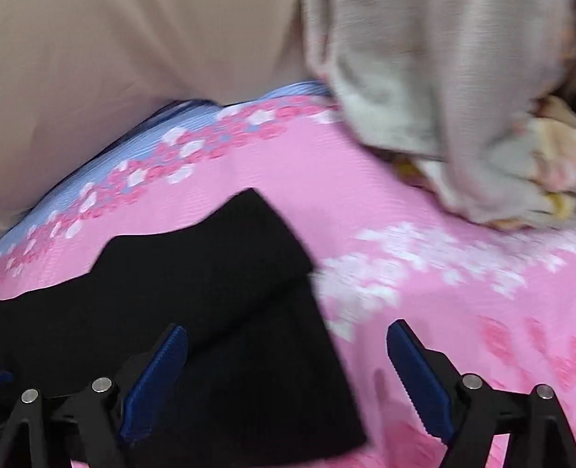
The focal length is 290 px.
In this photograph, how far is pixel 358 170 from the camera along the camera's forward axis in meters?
0.209

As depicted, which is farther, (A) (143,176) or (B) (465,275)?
(A) (143,176)

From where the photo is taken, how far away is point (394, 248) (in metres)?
0.168

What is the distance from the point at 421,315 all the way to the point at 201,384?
0.120 m

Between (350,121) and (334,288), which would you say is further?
(350,121)

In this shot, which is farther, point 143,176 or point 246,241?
point 143,176

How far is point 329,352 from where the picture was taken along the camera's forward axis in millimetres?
130

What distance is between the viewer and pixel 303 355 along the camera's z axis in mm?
132

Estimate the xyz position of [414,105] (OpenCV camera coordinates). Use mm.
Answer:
(96, -99, 192)

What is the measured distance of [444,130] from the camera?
0.542 ft

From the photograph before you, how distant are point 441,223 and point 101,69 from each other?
39.8cm

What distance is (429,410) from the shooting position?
0.067m

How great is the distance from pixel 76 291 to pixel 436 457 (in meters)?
0.270

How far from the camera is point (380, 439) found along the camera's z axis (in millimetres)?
103

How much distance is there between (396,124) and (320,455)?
21.8cm

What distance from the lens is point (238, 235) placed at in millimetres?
181

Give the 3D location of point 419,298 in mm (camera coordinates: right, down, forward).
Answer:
(71, 34, 144)

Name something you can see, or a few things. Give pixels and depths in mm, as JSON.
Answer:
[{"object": "bare pink sheet", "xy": [497, 361], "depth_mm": 115}, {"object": "beige pillow", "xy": [76, 80], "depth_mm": 255}]
